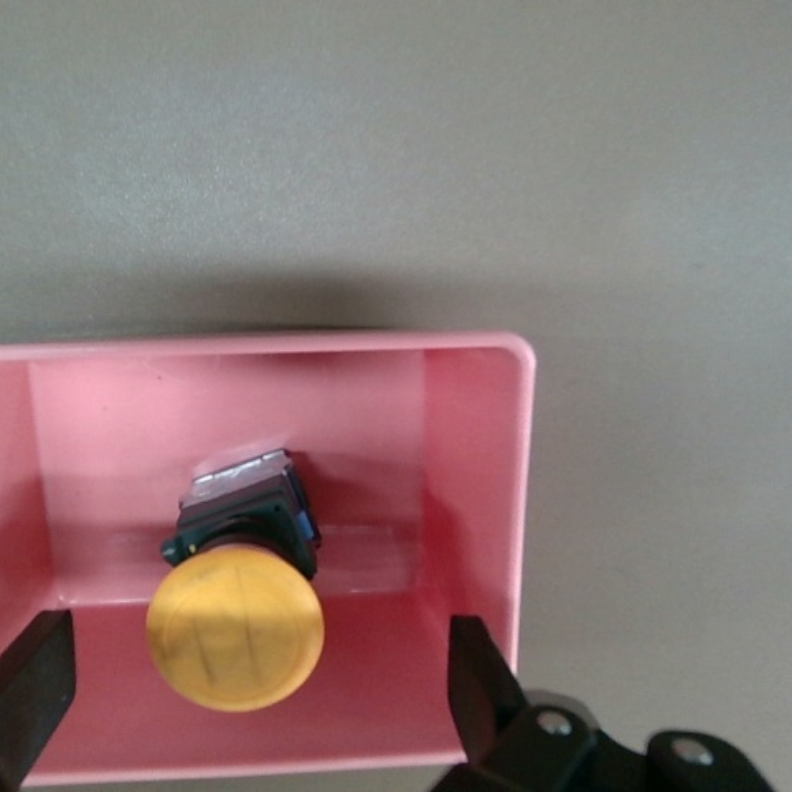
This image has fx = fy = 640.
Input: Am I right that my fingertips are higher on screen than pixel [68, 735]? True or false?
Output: true
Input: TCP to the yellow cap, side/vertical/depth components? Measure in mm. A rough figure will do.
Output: left 5 millimeters, up 17 millimeters, back 27 millimeters
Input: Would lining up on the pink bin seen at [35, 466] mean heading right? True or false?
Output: false
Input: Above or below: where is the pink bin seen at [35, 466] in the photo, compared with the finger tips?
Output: above
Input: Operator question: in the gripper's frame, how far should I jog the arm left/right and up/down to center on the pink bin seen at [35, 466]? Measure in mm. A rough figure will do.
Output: left 76 millimeters, up 33 millimeters
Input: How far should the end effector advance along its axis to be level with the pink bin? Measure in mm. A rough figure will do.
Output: 44 millimeters
